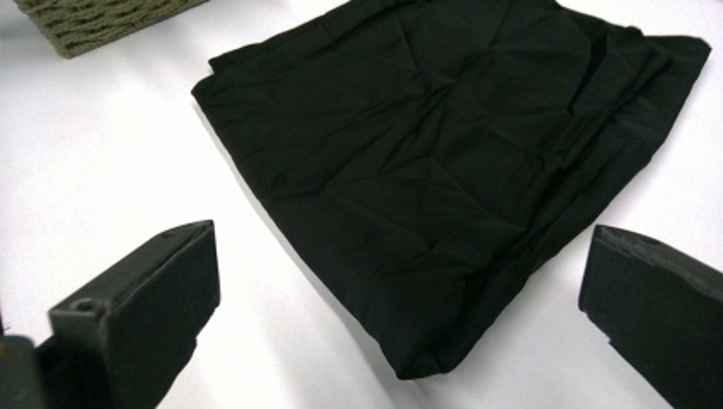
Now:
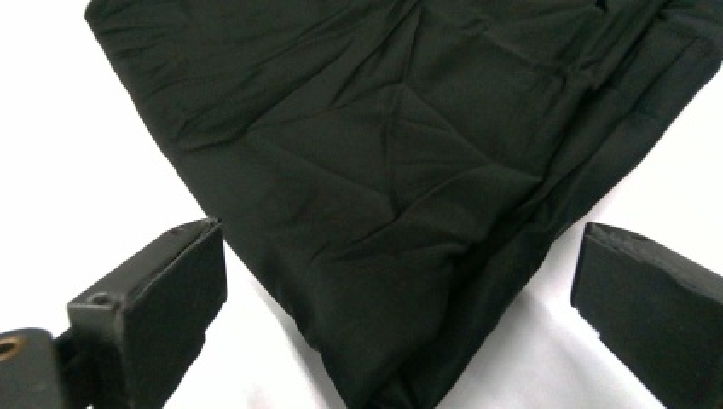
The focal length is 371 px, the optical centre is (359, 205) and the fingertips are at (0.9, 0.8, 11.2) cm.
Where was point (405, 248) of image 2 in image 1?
[436, 268]
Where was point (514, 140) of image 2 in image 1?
[507, 202]
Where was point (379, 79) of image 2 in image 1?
[414, 153]
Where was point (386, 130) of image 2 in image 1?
[419, 190]
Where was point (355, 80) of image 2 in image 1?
[397, 153]
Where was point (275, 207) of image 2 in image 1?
[346, 239]
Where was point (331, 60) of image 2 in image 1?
[378, 137]
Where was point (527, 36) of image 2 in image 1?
[518, 128]
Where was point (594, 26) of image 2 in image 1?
[564, 125]
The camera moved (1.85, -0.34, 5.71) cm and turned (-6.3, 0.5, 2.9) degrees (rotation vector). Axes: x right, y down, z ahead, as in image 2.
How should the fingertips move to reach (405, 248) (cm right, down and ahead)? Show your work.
In image 1: (436, 268)
Lens distortion: small
Without the rotation = (436, 268) rotated by (6.3, -0.5, -2.9) degrees = (434, 223)
Disparity in x = 434 - 405 = 29 px
Pixels from centre = 434 - 359 = 75 px
Depth = (focal length * move right - pixels from centre * move ahead) / disparity = (371 * 1.85 - 75 * 5.71) / 29 = (686.35 - 428.25) / 29 = 258.1 / 29 = 8.9 cm
Right of the camera = (x - centre x) * depth / focal length = (405 - 359) * 8.9 / 371 = 1.1 cm
Down from the camera = (y - centre y) * depth / focal length = (248 - 205) * 8.9 / 371 = 1.0 cm
Offset = (right, down, depth) - fingertips = (1.1, 1.0, 8.9) - (0.9, 0.8, 11.2) = (0.2, 0.2, -2.3) cm
Between the fingers? yes
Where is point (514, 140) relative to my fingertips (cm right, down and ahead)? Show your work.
In image 1: (507, 202)
Lens distortion: small
Without the rotation = (507, 202) rotated by (6.3, -0.5, -2.9) degrees = (503, 154)
Disparity in y = 154 - 140 = 14 px
Pixels from centre = 154 - 205 = -51 px
Depth = (focal length * move down - pixels from centre * move ahead) / disparity = (371 * (-0.34) - (-51) * 5.71) / 14 = (-126.14 - (-291.21)) / 14 = 165.07 / 14 = 11.8 cm
Right of the camera = (x - centre x) * depth / focal length = (514 - 359) * 11.8 / 371 = 4.9 cm
Down from the camera = (y - centre y) * depth / focal length = (140 - 205) * 11.8 / 371 = -2.1 cm
Offset = (right, down, depth) - fingertips = (4.9, -2.1, 11.8) - (0.9, 0.8, 11.2) = (4.0, -2.9, 0.6) cm
Between the fingers? no
